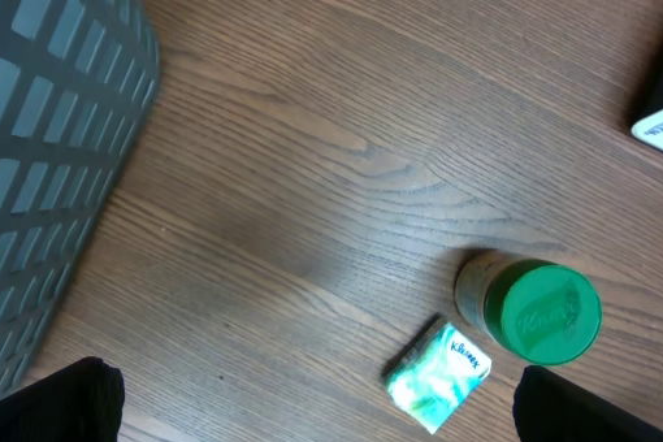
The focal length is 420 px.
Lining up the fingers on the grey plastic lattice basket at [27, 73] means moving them 10.9 cm to the left and 5.7 cm up.
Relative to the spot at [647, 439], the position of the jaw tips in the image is higher.
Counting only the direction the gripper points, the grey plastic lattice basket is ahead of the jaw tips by 10.1 cm.
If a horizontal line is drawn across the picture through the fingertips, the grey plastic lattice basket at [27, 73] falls above it.
